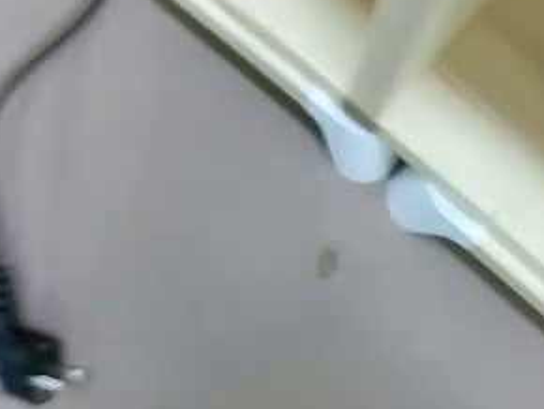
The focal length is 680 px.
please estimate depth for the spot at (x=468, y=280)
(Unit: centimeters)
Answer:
35.4
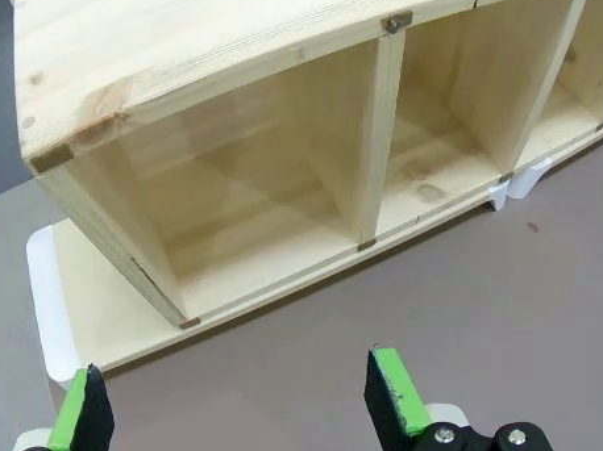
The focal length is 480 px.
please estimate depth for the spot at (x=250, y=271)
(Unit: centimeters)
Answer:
46.3
